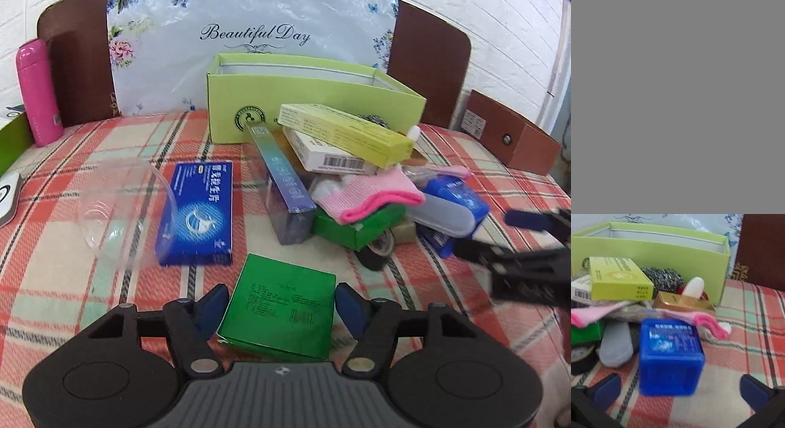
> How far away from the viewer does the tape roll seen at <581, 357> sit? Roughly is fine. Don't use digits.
eighteen centimetres
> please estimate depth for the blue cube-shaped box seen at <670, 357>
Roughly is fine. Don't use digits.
sixteen centimetres
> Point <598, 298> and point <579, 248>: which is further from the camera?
point <579, 248>
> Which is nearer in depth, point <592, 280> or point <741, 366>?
point <592, 280>
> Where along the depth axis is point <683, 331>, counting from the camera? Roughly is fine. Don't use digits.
eighteen centimetres
